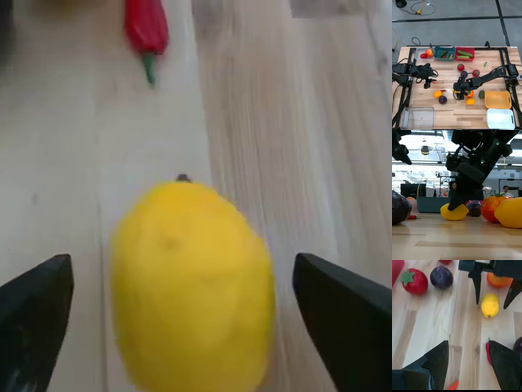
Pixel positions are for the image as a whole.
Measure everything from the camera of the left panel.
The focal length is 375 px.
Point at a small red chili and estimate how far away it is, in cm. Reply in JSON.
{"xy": [147, 26], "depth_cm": 15.1}
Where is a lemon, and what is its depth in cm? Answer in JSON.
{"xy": [192, 291], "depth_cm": 9.1}
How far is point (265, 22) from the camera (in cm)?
16.1
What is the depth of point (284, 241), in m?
0.139
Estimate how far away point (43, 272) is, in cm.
9.1
